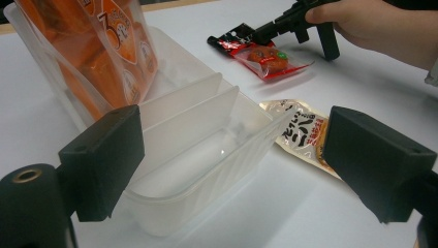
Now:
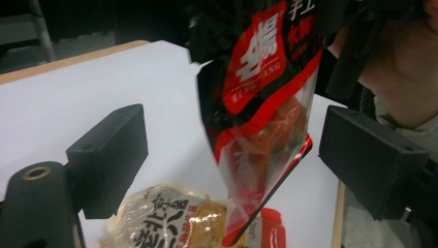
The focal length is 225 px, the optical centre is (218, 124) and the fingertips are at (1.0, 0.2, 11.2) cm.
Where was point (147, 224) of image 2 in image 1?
[288, 123]
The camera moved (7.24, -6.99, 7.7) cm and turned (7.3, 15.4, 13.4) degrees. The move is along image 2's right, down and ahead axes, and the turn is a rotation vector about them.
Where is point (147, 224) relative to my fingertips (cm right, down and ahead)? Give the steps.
Same point in image 1: (288, 123)
Lens distortion: small
Without the rotation = (288, 123) rotated by (-7.3, -15.4, -13.4) degrees = (227, 142)
Disparity in y = 142 - 224 = -82 px
Pixels from centre = 142 - 124 = 18 px
Depth = (focal length * move down - pixels from centre * move ahead) / disparity = (225 * (-6.99) - 18 * 7.7) / (-82) = (-1572.75 - 138.6) / (-82) = -1711.35 / (-82) = 20.9 cm
Right of the camera ≈ -6.7 cm
Down from the camera ≈ 9.4 cm
From the fingertips = (right, down, depth) - fingertips = (-6.7, 9.4, 20.9) - (1.0, 0.2, 11.2) = (-7.7, 9.2, 9.7) cm
Would the fingertips close on that exact spot? no
